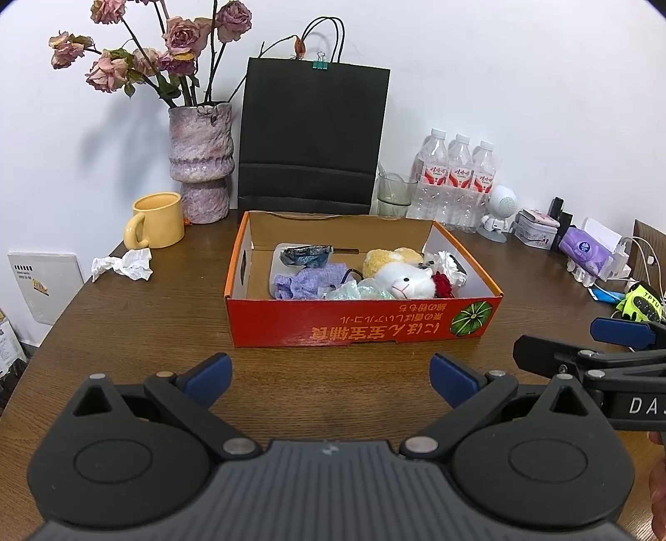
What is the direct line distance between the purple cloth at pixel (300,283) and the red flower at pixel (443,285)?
19.2 centimeters
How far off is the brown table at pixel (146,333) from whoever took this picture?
32.9 centimeters
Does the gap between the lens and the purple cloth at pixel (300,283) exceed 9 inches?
yes
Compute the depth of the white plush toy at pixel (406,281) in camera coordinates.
36.6 centimeters
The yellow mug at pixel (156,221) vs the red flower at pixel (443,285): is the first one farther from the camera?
yes
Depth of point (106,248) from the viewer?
70.6 centimeters
